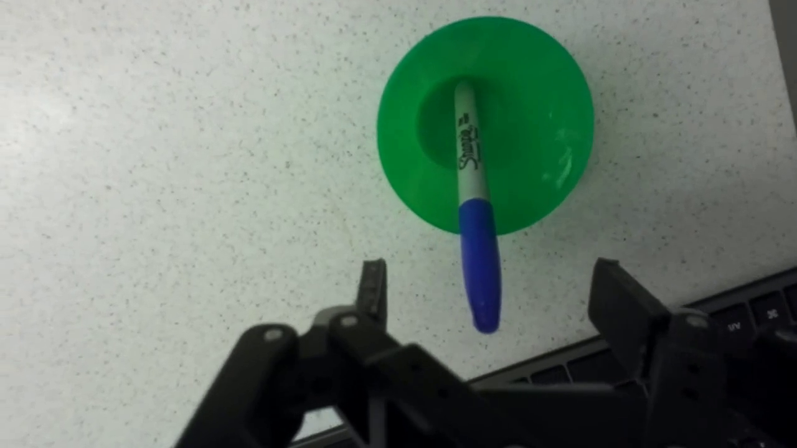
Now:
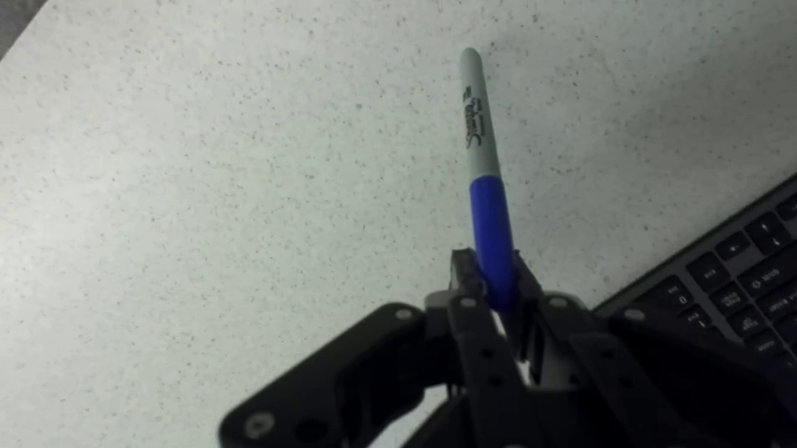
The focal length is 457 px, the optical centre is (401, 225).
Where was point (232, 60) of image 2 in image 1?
out of view
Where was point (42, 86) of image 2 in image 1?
out of view
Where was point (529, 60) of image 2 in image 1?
[277, 198]
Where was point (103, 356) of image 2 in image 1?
out of view
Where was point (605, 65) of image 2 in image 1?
[344, 224]
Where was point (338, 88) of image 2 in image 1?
[91, 165]
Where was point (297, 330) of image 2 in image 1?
[3, 379]
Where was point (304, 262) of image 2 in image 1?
[24, 315]
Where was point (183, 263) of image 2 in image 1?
out of view
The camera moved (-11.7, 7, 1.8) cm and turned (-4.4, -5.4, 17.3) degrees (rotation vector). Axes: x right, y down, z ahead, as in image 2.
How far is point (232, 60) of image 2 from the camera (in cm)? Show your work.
In image 1: out of view, so can't triangulate
Estimated depth ≈ 24.3 cm
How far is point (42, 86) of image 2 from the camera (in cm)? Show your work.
In image 1: out of view, so can't triangulate
Estimated depth ≈ 24.9 cm
